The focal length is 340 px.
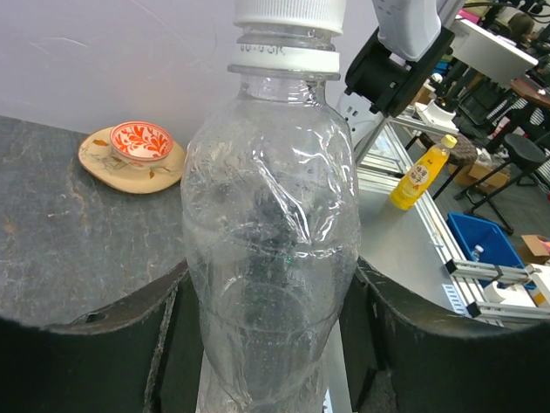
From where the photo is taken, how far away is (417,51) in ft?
1.382

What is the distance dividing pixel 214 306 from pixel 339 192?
0.155 ft

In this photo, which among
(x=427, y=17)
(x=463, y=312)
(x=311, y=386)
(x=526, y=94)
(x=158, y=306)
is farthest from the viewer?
(x=526, y=94)

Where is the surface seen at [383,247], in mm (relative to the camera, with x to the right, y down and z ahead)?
(250, 94, 777)

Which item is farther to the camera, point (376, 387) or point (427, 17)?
point (427, 17)

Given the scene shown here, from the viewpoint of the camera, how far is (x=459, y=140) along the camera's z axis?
1827 mm

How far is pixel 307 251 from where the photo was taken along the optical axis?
0.287 ft

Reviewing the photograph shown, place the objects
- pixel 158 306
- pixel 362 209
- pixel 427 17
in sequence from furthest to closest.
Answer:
pixel 362 209
pixel 427 17
pixel 158 306

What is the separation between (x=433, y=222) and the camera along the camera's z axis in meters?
0.919

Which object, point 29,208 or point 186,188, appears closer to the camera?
point 186,188

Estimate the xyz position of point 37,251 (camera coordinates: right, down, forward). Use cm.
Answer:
(-35.9, 6.7, 51.4)

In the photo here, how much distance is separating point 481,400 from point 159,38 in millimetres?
742

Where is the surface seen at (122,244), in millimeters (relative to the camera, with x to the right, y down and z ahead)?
(-255, 63, 570)

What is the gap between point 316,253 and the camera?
0.292ft

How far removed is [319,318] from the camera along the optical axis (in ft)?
0.317

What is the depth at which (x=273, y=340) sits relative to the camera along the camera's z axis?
0.095 m

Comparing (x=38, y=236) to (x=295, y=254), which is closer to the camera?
(x=295, y=254)

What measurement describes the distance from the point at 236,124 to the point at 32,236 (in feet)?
1.882

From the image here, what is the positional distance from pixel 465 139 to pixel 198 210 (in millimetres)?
2113

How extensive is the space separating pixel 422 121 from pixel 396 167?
398mm

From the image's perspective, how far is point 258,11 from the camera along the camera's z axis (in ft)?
0.272

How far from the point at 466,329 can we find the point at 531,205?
3.966m

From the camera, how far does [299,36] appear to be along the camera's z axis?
0.286 feet
